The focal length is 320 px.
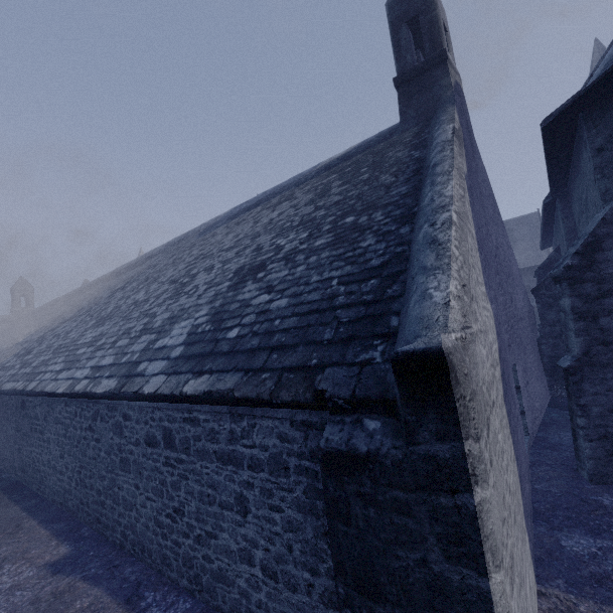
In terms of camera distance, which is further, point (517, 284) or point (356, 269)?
point (517, 284)

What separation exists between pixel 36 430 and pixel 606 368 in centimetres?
1373

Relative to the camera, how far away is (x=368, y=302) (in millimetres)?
3725

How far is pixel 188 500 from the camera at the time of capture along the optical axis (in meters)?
4.64

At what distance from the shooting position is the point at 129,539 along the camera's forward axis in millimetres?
5749

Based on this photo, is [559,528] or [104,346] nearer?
[559,528]

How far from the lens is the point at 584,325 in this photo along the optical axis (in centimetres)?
622

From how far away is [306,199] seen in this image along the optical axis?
8303 millimetres

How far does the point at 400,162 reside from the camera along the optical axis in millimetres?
6639

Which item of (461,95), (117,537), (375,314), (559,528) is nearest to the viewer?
(375,314)

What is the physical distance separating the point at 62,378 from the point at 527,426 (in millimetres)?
11655

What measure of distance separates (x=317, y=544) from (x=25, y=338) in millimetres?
22543

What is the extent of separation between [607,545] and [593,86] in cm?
745

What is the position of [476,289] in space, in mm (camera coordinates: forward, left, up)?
(3616, -1896, 195)

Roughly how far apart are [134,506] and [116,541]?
116 cm

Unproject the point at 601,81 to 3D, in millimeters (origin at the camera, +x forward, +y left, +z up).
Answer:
(5717, -5228, 4006)

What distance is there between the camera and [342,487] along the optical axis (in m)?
2.70

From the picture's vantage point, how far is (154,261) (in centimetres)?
1510

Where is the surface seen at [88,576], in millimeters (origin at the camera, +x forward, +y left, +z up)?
(5302, 3584, -4414)

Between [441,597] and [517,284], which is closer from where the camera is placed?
[441,597]

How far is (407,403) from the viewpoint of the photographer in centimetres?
233

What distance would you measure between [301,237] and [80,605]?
268 inches

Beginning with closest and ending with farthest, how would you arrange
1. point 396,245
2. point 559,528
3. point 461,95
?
point 396,245
point 559,528
point 461,95
